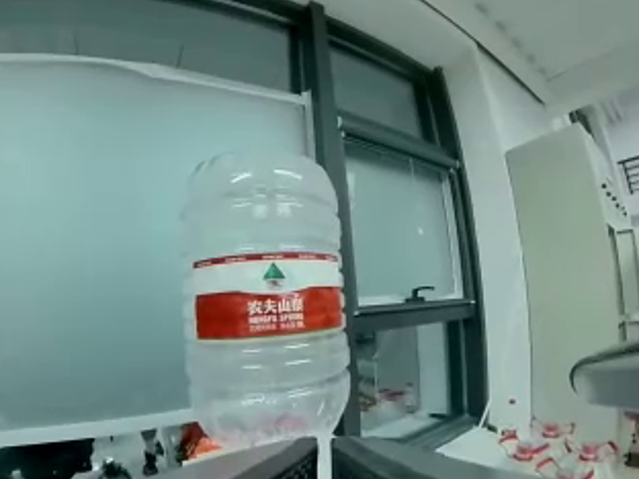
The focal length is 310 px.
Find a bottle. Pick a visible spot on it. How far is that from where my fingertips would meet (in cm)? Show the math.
Where the fingertips would meet: pixel (338, 429), depth ≈ 11.0 cm
Bottle: pixel (263, 303), depth ≈ 35.3 cm
Ahead = object depth - fingertip depth = 35.3 - 11.0 = 24.3 cm
Right of the fingertips ≈ -7.0 cm
Down from the fingertips ≈ -3.4 cm
Total distance = √(ahead² + right² + down²) = √(24.3² + (-7.0)² + (-3.4)²) = 25.5 cm
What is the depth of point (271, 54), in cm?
123.0
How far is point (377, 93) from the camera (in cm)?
153.6
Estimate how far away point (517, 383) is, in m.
1.331
